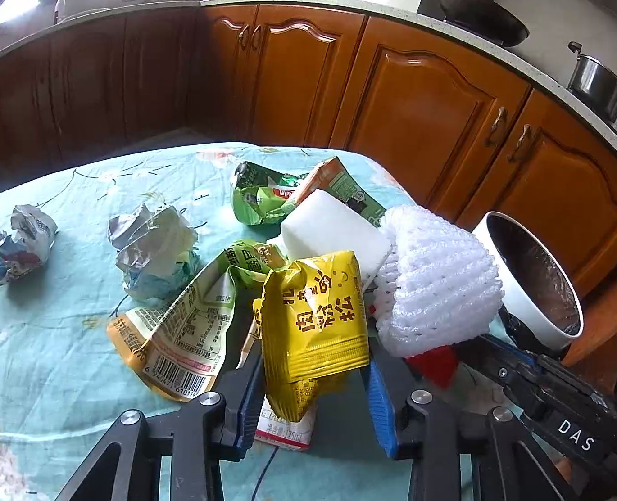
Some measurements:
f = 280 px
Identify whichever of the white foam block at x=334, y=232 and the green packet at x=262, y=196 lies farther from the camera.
green packet
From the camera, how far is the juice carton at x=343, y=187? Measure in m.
0.188
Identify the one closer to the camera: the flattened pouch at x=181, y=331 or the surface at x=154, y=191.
flattened pouch at x=181, y=331
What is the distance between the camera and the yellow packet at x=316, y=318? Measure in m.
0.104
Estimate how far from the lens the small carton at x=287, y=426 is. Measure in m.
0.103
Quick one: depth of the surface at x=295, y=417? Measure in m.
0.093
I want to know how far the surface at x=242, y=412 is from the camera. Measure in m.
0.070
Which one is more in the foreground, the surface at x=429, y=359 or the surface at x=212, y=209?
surface at x=429, y=359
